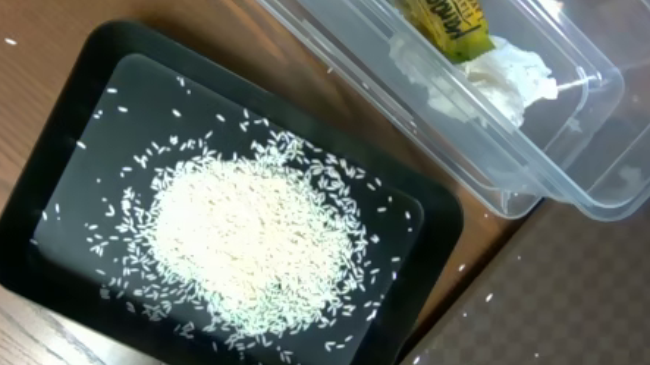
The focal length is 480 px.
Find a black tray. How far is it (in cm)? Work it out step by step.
Position in the image: (187, 100)
Edge pixels: (40, 139), (413, 326)
Size in the image = sqrt((413 - 40)^2 + (326 - 139)^2) = 417 px
Actual size ≈ 28.1 cm
Distance from the camera = focal length * actual size / size in the image = 480 * 28.1 / 417 = 32.3 cm
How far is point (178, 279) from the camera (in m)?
0.345
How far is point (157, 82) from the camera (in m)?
0.335
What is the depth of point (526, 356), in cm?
36.6
